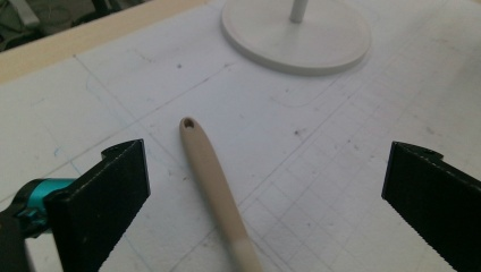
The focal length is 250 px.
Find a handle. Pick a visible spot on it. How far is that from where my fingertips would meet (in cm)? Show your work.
Where the fingertips would meet: pixel (261, 152), depth: about 11.4 cm
Handle: pixel (197, 146), depth: about 21.5 cm
Ahead = object depth - fingertip depth = 21.5 - 11.4 = 10.1 cm
Right of the fingertips: about -4.7 cm
Down from the fingertips: about 0.2 cm
Distance = sqrt(ahead^2 + right^2 + down^2) = sqrt(10.1^2 + (-4.7)^2 + 0.2^2) = 11.1 cm
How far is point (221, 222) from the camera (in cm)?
18.4
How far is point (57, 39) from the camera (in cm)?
29.9
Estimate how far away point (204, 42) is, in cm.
31.5
